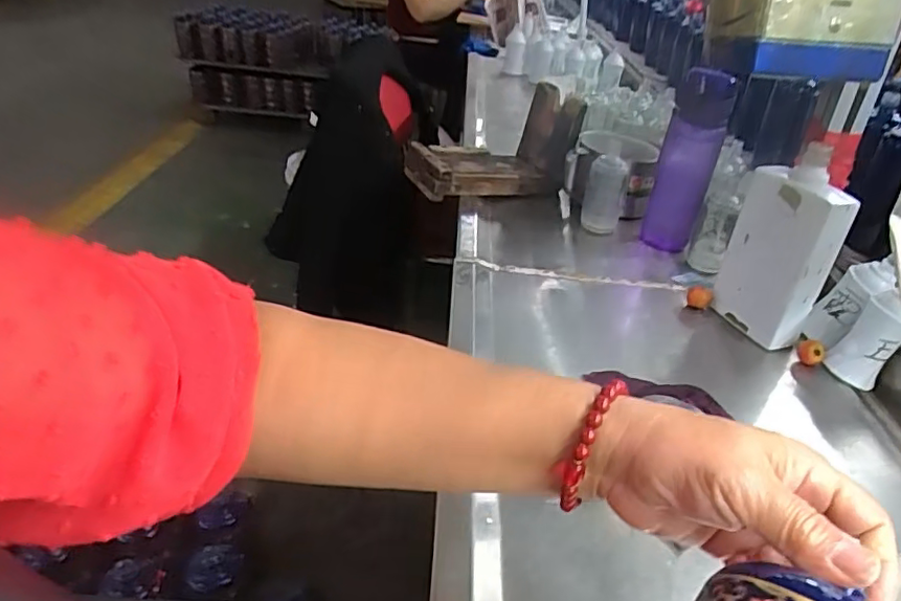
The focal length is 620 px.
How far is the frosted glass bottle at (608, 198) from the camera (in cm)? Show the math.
Opposite edges: (612, 153), (595, 234)
Physical size ≈ 11.7 cm
Apparent size = √((612 − 595)² + (234 − 153)²) = 83 px
Distance = focal length × physical size / apparent size = 620 × 11.7 / 83 = 87.4 cm
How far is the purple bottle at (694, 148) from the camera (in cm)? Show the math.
Opposite edges: (712, 69), (664, 252)
Physical size ≈ 25.4 cm
Apparent size = √((712 − 664)² + (252 − 69)²) = 189 px
Distance = focal length × physical size / apparent size = 620 × 25.4 / 189 = 83.3 cm
